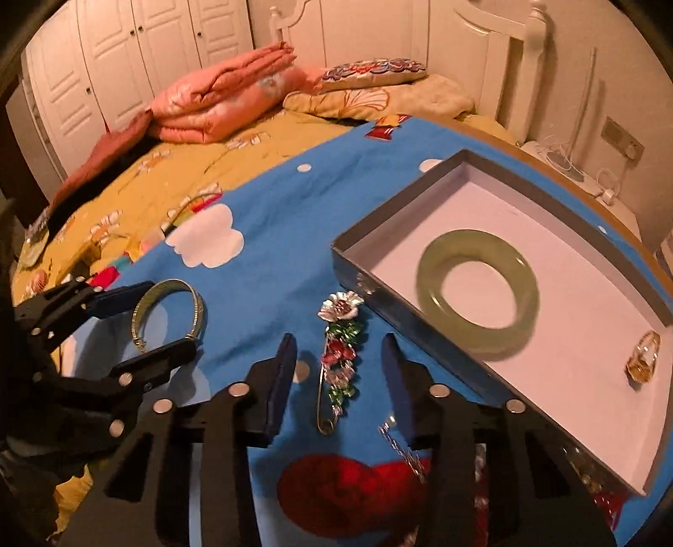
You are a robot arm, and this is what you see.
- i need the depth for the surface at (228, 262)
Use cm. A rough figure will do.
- Maybe 17 centimetres.
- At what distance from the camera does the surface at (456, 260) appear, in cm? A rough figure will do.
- The surface at (456, 260) sits about 15 centimetres away.
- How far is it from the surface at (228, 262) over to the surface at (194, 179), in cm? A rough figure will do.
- Estimated: 58 centimetres.
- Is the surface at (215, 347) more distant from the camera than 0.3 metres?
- No.
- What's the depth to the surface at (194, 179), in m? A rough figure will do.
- I'd estimate 0.59 metres.
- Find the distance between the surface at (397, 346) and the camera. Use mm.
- Maybe 108 millimetres.
